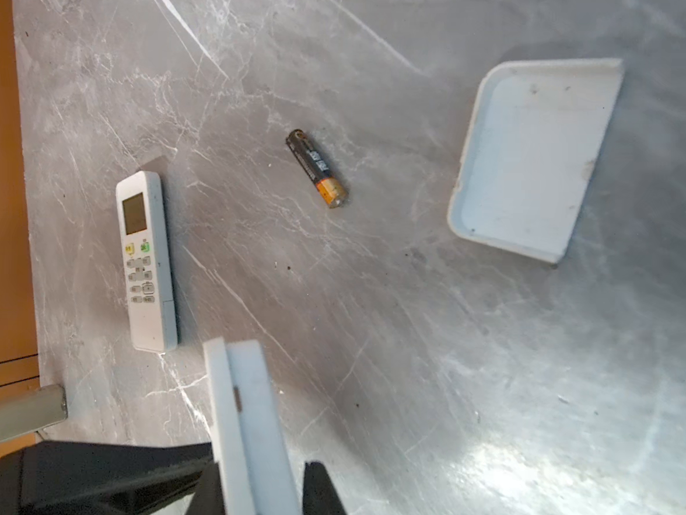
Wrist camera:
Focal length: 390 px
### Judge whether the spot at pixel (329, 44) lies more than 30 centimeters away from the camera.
no

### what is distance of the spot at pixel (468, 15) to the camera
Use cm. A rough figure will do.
16 centimeters

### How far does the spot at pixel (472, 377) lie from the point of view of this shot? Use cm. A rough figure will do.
16 centimeters

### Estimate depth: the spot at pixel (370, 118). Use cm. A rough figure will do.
18 centimeters

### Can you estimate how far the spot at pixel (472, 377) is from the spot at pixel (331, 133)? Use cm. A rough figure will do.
12 centimeters

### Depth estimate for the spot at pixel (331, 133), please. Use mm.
195 millimeters

